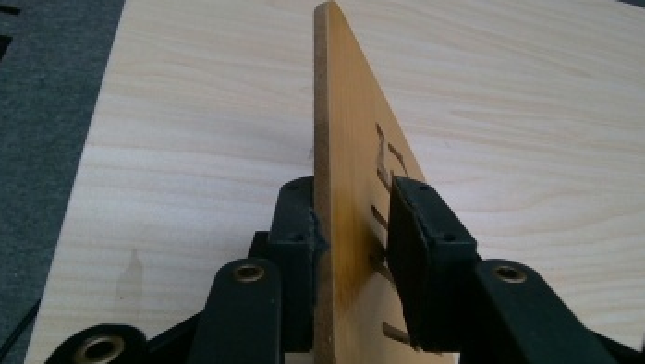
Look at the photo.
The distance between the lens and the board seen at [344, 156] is 9.8 centimetres.
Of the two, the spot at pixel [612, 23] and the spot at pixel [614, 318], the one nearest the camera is the spot at pixel [614, 318].
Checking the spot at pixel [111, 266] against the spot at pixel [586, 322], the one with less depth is the spot at pixel [111, 266].
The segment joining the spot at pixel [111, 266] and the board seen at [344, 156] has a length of 12.1 centimetres.
